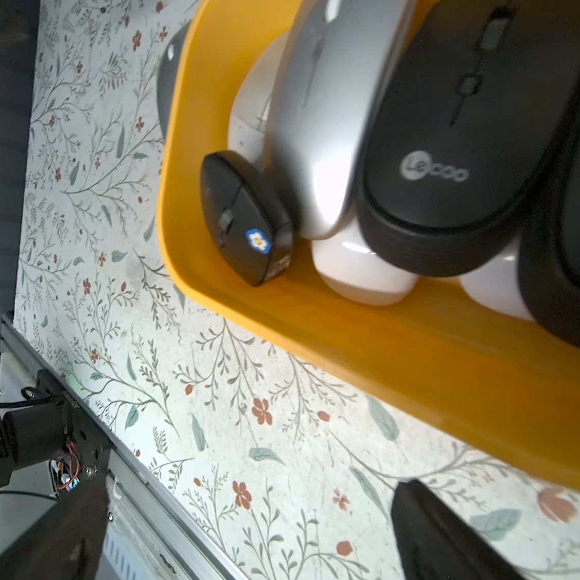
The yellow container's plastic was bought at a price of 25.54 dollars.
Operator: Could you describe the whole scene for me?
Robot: A yellow container holding several black, silver and white computer mice sits on a pale surface patterned with leaves and reddish flowers. At the lower left, beyond the edge of the surface, there is a metal rail and some black equipment with wires. Two dark, blurry gripper fingers show along the bottom of the view.
Operator: How much do I need to move up or down, in my own frame, to center the gripper on the small black mouse @ (x=244, y=218)? Report lengths in inches.
Robot: Up: 2 in.
Operator: If the hand keeps moving straight where it points, how far until the fingertips are level with the small black mouse @ (x=244, y=218)? Report lengths in inches.
Robot: About 4 in.
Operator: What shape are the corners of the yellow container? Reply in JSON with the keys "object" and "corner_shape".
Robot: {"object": "yellow container", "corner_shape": "rounded"}
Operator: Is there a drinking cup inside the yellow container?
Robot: No, there isn't.
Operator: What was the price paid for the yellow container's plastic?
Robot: The price paid was 25.54 dollars.
